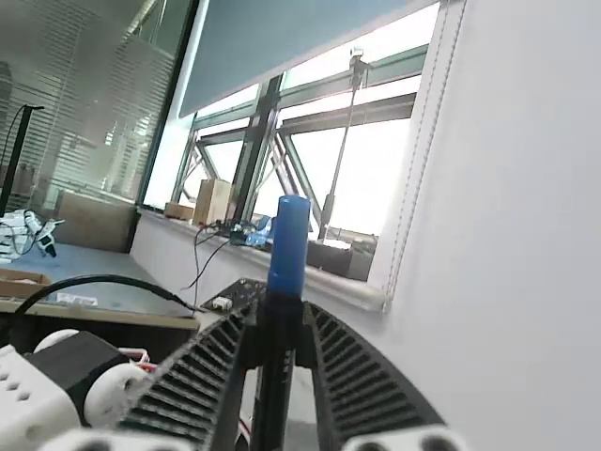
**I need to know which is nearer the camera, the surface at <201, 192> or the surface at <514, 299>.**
The surface at <514, 299> is closer to the camera.

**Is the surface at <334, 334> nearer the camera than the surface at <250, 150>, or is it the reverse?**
The surface at <334, 334> is closer.

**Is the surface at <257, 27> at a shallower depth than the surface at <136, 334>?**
no

